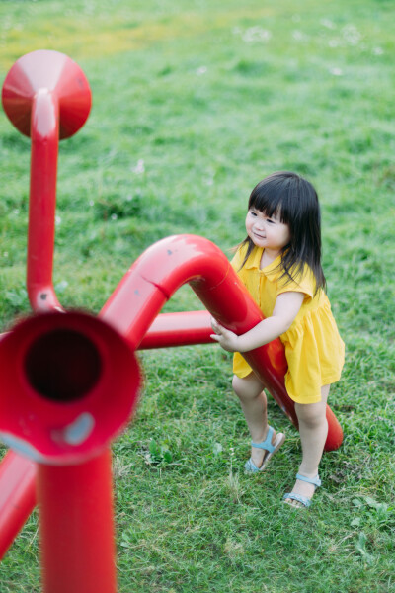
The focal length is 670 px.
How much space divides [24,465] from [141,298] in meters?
0.63

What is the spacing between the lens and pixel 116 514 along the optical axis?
2.11 metres

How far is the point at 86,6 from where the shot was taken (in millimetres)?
9688

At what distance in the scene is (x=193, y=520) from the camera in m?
2.07

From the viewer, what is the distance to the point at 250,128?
537cm

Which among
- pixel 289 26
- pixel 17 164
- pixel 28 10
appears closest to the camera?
pixel 17 164

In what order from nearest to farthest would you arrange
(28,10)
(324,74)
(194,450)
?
(194,450) → (324,74) → (28,10)

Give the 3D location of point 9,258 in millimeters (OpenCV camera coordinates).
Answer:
(-1038, -210, 3701)

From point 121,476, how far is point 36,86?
4.78 feet

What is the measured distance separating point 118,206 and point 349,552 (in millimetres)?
2717

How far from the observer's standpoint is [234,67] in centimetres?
649

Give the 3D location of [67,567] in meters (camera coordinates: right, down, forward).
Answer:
(-0.22, 0.46, 1.13)

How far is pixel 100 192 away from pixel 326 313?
8.49 feet

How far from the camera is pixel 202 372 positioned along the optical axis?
283 centimetres

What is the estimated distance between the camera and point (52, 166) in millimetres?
2369

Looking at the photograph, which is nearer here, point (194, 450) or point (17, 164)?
point (194, 450)

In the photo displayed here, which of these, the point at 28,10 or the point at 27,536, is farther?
the point at 28,10

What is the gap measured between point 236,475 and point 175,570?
414mm

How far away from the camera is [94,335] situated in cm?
103

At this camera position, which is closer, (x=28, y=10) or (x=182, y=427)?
(x=182, y=427)

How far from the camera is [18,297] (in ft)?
10.4

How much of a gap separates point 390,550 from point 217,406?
877mm

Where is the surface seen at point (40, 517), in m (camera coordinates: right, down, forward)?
(-0.26, 0.37, 1.13)
